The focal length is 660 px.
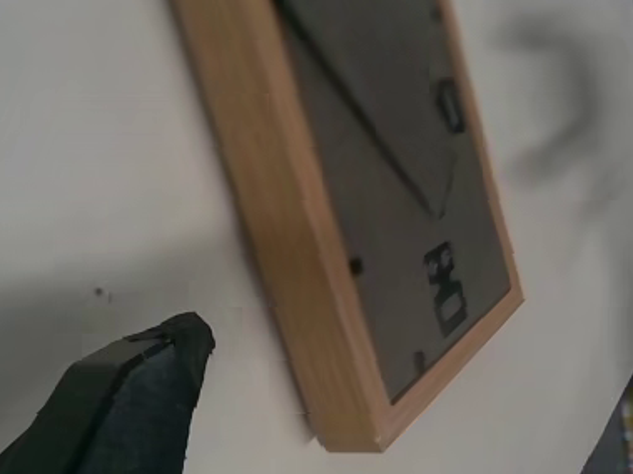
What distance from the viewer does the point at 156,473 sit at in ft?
0.268

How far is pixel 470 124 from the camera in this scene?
0.225 m

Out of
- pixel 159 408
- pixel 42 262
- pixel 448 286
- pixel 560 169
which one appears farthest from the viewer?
pixel 560 169

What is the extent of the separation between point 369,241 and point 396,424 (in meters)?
0.046

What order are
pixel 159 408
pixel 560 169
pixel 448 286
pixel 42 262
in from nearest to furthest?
pixel 159 408 < pixel 42 262 < pixel 448 286 < pixel 560 169

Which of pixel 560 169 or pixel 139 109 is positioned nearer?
pixel 139 109

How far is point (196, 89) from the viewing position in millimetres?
157

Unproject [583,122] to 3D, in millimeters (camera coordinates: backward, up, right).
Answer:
(-432, 77, 179)

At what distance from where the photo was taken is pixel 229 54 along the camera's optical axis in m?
0.144

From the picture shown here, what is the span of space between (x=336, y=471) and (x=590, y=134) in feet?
1.142

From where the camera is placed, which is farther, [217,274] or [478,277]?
[478,277]

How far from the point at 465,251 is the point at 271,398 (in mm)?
82

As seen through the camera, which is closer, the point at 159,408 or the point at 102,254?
the point at 159,408

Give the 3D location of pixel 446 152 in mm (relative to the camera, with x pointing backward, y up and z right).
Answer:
(-206, 26, 41)

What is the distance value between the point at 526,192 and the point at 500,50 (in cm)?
7.4

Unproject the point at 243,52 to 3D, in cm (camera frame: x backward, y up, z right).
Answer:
(-14.2, 3.8, -1.5)

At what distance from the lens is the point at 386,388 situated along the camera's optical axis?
160 millimetres

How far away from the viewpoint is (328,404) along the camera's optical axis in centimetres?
16.0

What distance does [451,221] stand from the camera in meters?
0.203

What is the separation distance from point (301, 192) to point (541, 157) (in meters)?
0.253

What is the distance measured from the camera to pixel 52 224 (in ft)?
0.410

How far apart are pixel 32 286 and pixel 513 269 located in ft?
0.565

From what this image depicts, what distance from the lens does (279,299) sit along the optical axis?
0.519ft
